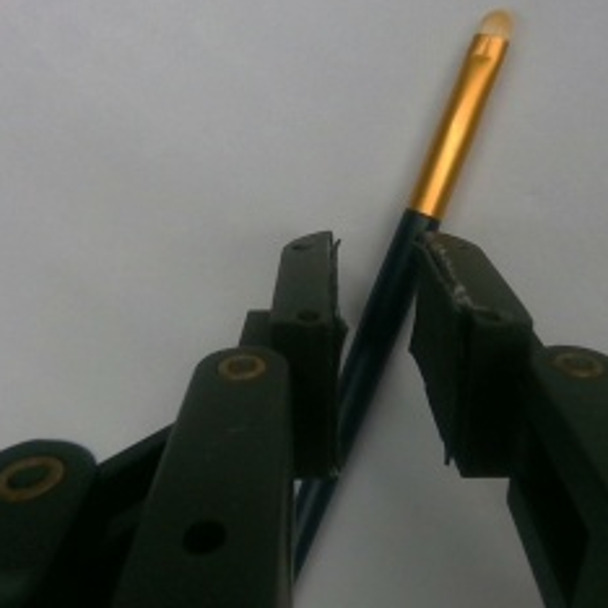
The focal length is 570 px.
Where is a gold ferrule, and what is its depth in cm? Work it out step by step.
Pixel: (458, 123)
Opposite edges: (424, 214), (491, 37)
Size in the image = sqrt((491 - 424)^2 + (214 - 37)^2) = 189 px
Actual size: about 3.6 cm
Distance = focal length * actual size / size in the image = 570 * 3.6 / 189 = 10.9 cm
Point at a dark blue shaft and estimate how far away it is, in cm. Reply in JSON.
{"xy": [393, 289], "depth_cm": 11.2}
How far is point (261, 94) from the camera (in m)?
0.119
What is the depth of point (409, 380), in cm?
11.8
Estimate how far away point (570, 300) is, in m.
0.113
